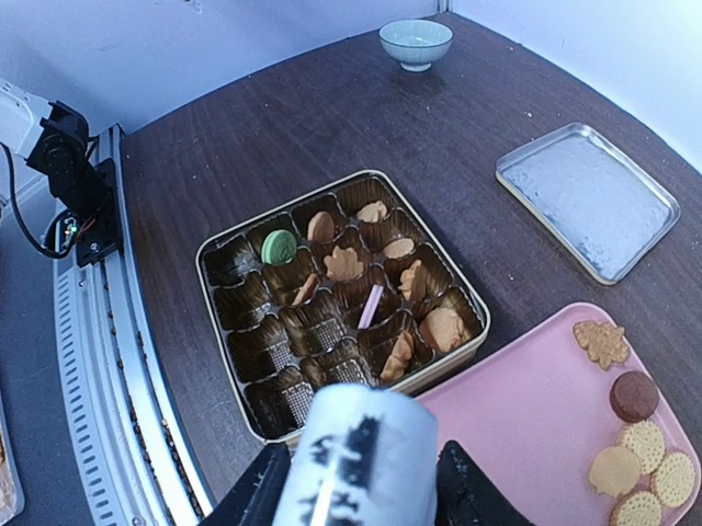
**Question:** The point at <510, 199> is it farther from camera than the point at <269, 411>? Reply YES or NO.
**Answer:** YES

**Question:** The point at <332, 127> is it farther from camera than the point at <388, 310>? Reply YES or NO.
**Answer:** YES

**Question:** The point at <362, 504> is it farther from camera than the point at <208, 459>? Reply YES or NO.
**Answer:** NO

